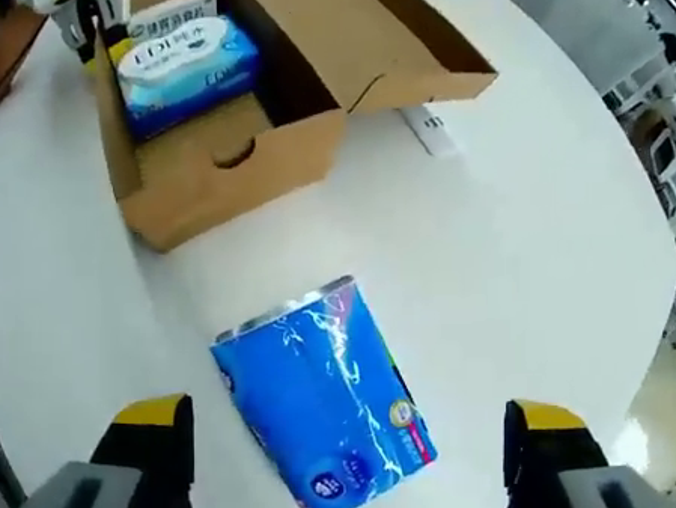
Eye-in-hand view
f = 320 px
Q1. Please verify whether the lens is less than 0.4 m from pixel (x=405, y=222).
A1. yes

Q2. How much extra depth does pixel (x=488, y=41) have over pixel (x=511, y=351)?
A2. 0.136 m.

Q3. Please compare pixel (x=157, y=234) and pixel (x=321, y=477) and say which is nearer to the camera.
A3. Pixel (x=321, y=477) is closer to the camera.

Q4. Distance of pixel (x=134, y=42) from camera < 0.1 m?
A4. no

